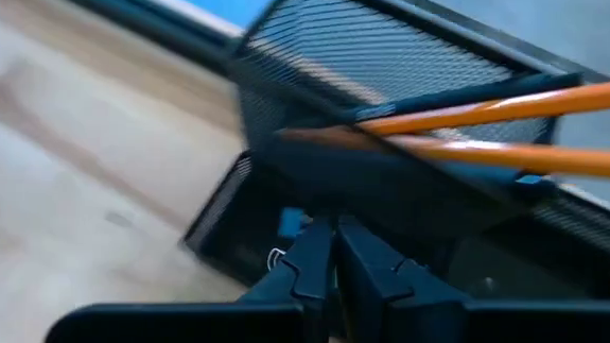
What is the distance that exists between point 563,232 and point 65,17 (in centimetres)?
33.5

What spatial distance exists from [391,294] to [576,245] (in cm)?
17.8

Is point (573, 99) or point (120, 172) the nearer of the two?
point (573, 99)

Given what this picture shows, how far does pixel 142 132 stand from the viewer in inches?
8.03

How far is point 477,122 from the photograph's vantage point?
0.379ft

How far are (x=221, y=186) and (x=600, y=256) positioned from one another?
0.669 ft

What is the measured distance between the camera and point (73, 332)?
0.035 metres

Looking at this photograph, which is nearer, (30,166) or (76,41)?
(30,166)

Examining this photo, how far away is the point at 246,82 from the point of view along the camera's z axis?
0.388 feet

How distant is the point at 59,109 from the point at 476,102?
224 mm

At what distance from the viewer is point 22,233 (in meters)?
0.175

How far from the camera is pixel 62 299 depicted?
0.538ft

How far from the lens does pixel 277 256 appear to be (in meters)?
0.179

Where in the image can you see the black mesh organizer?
[402, 74]

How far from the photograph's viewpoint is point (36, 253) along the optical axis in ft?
0.562

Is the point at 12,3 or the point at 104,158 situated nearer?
the point at 104,158

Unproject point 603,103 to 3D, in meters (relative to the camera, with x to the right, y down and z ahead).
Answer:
(0.082, -0.019, 0.095)

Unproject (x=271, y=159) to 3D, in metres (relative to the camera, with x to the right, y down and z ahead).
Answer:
(-0.016, -0.006, 0.165)
